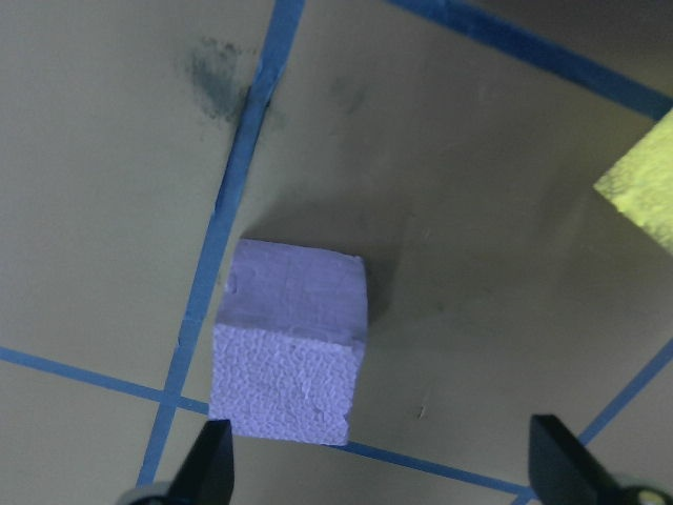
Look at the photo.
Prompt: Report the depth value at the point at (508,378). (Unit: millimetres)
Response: ~267 millimetres

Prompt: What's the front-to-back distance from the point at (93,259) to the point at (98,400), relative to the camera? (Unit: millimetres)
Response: ~49 millimetres

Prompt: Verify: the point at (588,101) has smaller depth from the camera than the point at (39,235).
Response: yep

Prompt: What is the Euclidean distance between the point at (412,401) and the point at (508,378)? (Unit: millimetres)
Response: ~54 millimetres

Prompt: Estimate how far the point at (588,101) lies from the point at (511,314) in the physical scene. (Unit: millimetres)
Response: ~106 millimetres

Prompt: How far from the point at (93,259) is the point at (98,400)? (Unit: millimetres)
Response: ~98 millimetres

